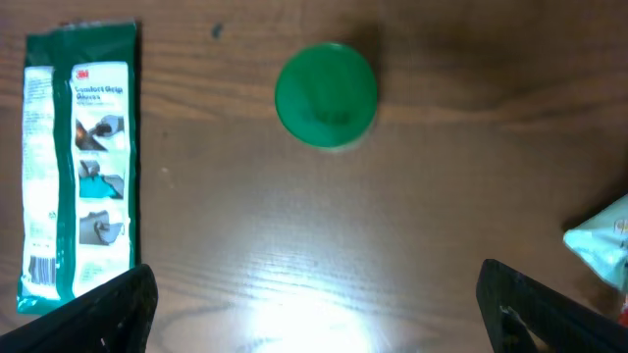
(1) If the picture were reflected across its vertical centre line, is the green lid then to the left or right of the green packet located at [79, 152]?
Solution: left
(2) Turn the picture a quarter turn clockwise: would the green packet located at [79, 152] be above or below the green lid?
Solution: above
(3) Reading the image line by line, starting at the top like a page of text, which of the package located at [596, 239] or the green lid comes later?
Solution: the package
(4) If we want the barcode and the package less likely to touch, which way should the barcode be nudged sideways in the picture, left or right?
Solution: left
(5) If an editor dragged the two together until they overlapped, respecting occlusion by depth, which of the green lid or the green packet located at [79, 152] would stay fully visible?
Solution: the green lid
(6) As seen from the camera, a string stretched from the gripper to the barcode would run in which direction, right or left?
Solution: left
